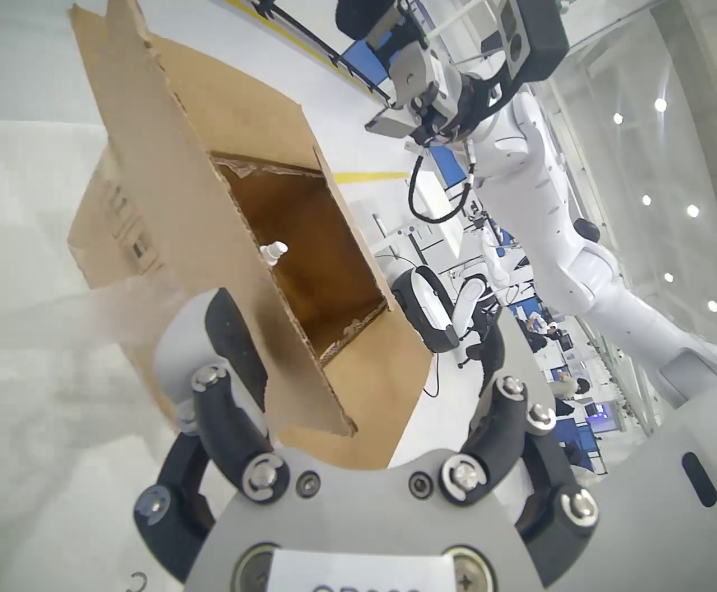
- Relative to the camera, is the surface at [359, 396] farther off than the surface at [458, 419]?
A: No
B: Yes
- A
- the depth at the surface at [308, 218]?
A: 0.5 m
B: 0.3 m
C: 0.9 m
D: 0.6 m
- A
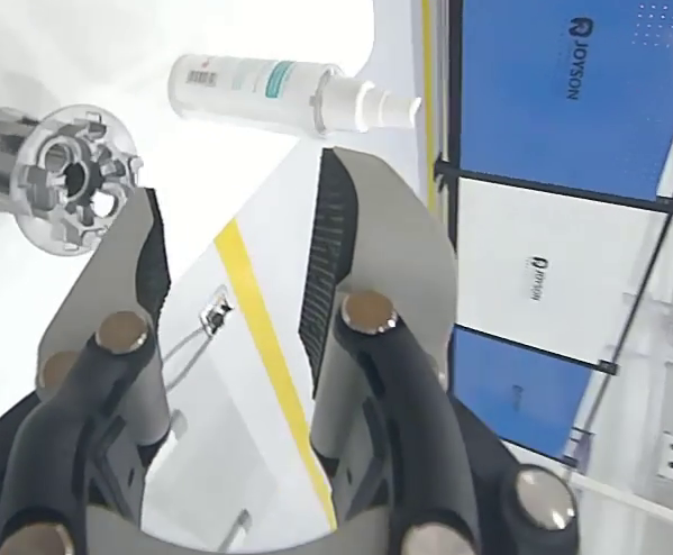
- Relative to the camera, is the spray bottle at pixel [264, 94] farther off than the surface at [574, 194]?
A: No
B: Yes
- A
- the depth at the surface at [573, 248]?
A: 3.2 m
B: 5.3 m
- A
